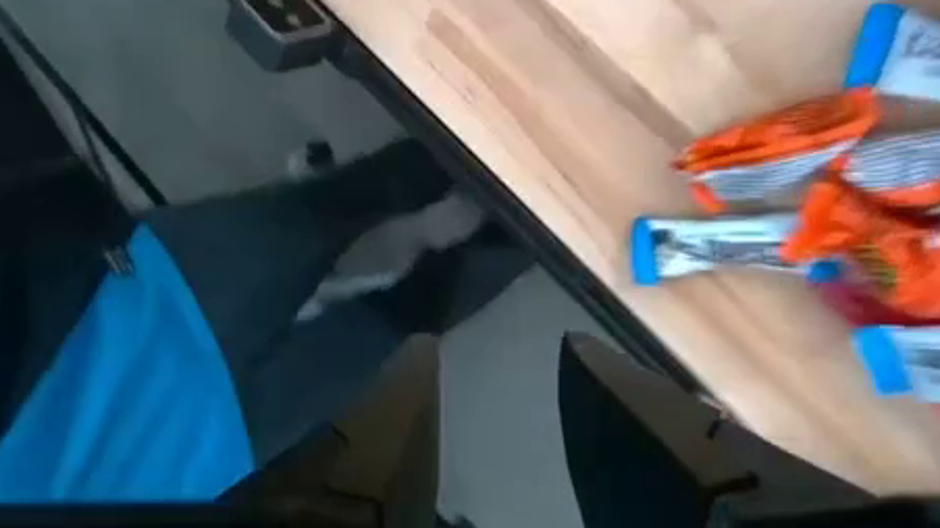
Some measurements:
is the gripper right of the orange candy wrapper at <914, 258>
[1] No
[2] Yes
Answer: [1] No
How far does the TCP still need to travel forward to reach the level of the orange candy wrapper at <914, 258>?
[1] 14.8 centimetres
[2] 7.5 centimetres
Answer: [1] 14.8 centimetres
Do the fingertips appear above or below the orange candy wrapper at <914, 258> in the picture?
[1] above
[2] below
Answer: [2] below
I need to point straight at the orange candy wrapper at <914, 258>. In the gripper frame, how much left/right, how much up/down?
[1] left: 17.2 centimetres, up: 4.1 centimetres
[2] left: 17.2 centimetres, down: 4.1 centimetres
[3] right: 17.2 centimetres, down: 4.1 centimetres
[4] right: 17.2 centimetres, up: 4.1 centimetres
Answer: [3] right: 17.2 centimetres, down: 4.1 centimetres
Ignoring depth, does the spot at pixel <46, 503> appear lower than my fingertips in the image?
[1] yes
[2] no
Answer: [1] yes
